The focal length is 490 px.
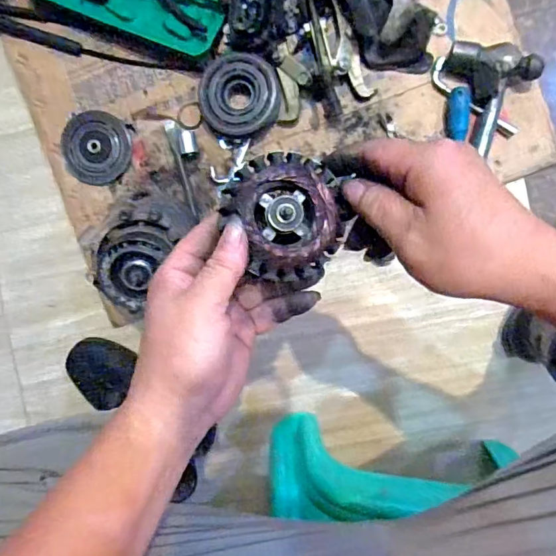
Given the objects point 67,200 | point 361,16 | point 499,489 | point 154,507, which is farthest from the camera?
point 67,200

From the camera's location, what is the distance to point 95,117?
0.740 metres

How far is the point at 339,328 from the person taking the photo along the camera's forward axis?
0.734 m

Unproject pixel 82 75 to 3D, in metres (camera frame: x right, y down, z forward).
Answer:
(-0.298, -0.308, 0.746)

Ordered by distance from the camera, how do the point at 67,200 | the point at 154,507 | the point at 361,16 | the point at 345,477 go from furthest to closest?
the point at 67,200
the point at 361,16
the point at 345,477
the point at 154,507

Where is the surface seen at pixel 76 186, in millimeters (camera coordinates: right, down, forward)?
(-303, -138, 738)

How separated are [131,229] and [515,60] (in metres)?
0.536

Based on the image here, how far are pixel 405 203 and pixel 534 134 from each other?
546 millimetres

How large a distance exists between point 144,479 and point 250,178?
18.2 cm

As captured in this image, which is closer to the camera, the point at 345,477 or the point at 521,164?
the point at 345,477

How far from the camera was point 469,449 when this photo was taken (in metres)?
0.720

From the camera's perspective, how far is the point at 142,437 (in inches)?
10.32

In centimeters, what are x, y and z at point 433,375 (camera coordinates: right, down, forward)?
(23.0, 14.4, 72.4)

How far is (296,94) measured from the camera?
0.695 m

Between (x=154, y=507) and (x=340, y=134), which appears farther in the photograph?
(x=340, y=134)

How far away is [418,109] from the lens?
696 mm

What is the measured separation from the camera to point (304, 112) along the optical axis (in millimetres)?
703

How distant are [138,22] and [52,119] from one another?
19.5 cm

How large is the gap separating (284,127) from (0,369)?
0.579 m

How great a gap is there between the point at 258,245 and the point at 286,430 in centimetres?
48.5

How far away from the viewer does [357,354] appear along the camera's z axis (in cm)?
73.3

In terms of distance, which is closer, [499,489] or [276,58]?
[499,489]

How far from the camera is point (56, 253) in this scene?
77.2cm
